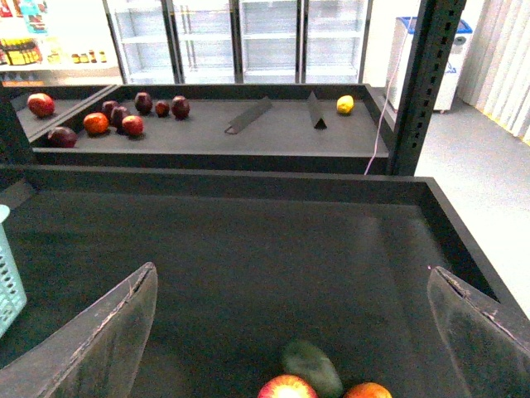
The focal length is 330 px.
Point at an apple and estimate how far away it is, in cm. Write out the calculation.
Pixel: (41, 104)
Opposite edges: (40, 93), (40, 117)
Apparent size = 117 - 93 = 24 px
True size ≈ 10.0 cm
Depth = focal length × true size / apparent size = 330 × 10.0 / 24 = 137.5 cm
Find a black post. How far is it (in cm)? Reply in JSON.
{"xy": [439, 16], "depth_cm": 62.8}
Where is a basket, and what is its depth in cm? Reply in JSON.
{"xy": [13, 298], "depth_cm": 53.8}
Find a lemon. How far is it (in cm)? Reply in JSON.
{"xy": [344, 104], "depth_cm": 137.0}
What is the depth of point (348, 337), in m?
0.531
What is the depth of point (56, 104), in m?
1.507
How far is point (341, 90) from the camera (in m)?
1.531
